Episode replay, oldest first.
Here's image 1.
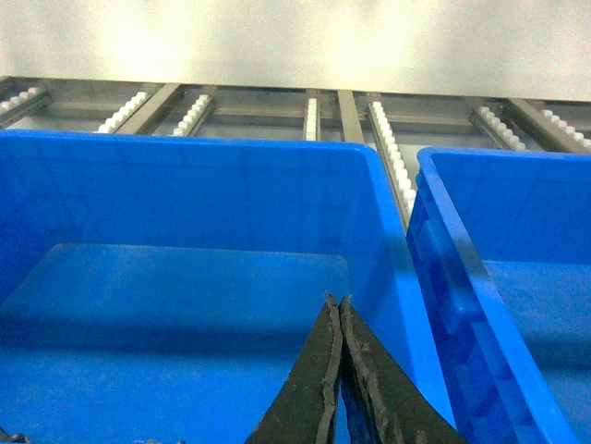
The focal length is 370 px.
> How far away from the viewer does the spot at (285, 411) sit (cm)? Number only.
6.4
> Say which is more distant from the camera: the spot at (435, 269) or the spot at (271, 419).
spot at (435, 269)
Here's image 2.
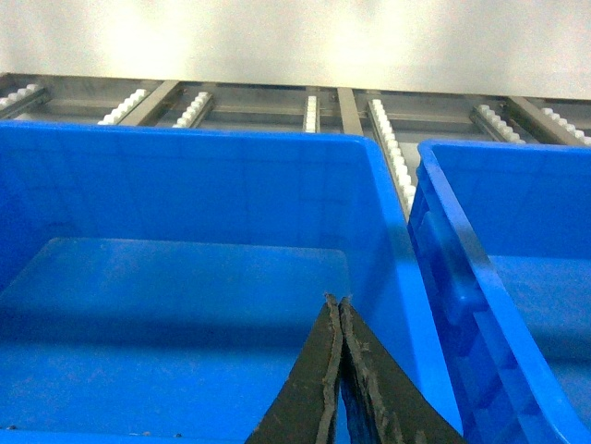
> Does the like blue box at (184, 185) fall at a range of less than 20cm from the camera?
No.
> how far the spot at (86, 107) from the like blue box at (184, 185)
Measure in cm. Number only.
78.6
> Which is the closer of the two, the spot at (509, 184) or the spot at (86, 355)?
spot at (86, 355)
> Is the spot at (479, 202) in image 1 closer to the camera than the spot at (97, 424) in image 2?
No.
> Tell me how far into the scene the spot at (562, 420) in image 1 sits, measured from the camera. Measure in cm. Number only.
18.8
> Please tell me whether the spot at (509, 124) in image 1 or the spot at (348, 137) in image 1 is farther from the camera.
spot at (509, 124) in image 1
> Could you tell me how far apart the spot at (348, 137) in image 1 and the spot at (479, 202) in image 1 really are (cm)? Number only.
38.0
